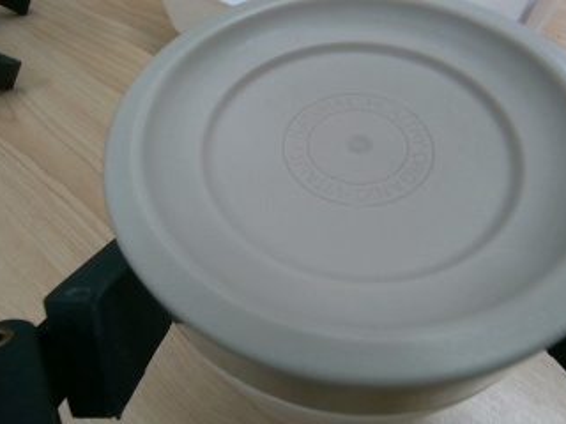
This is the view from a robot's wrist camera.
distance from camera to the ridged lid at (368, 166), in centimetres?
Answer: 7.2 centimetres or so.
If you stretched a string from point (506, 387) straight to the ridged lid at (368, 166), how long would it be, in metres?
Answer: Around 0.123 metres.
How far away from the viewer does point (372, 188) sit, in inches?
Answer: Point (372, 188) sits about 2.7 inches away.
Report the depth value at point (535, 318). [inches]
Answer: Maybe 2.0 inches.
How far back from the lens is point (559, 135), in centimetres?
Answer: 6.8 centimetres or so.
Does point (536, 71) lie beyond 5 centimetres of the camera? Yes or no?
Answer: yes
